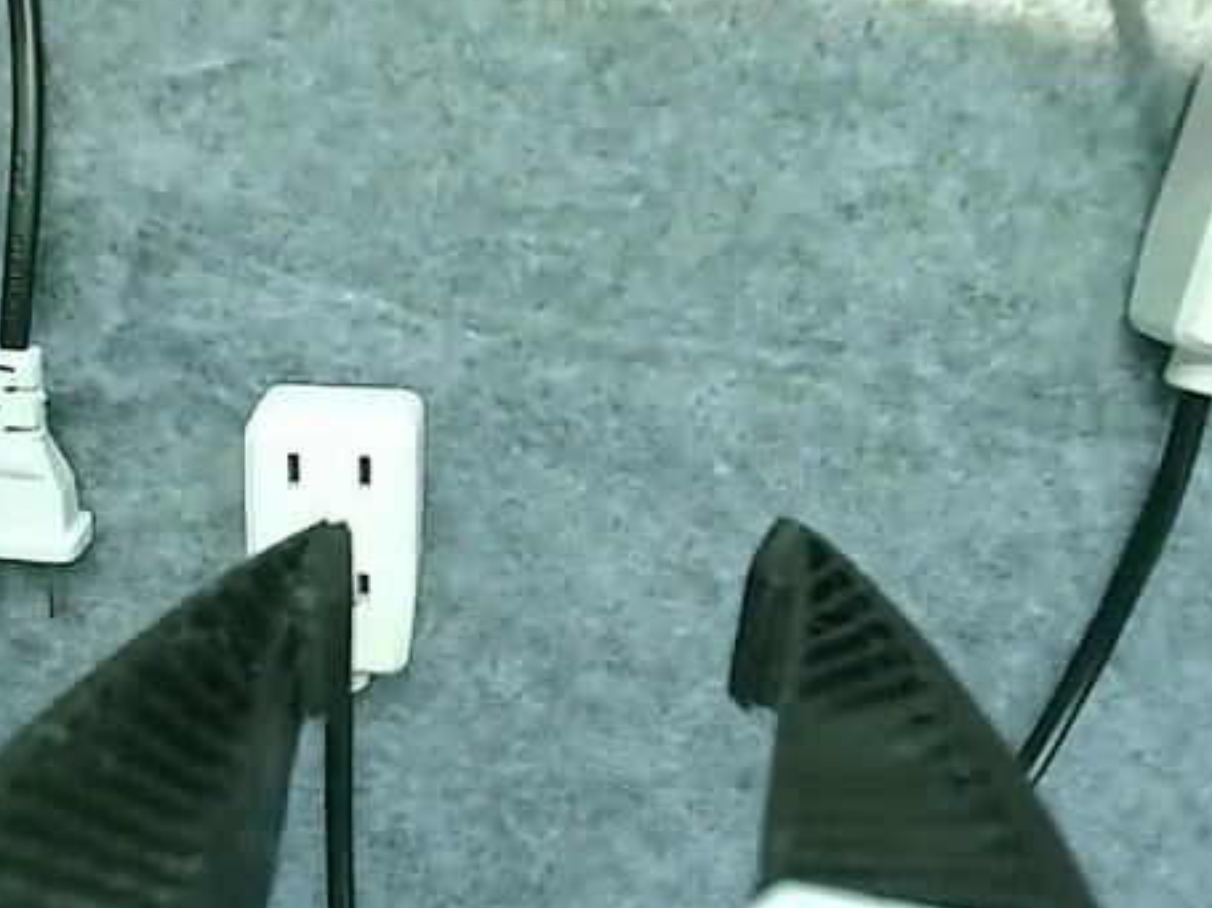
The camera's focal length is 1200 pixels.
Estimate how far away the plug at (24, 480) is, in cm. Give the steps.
Actual size ≈ 3.9 cm
Edge pixels: (17, 561), (38, 347)
Size in the image = √((38 − 17)² + (561 − 347)²) = 215 px
Distance from the camera = focal length × actual size ÷ size in the image = 1200 × 3.9 ÷ 215 = 21.8 cm
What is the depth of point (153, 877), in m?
0.08
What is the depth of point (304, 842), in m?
0.24
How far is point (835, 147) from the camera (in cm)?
21.4
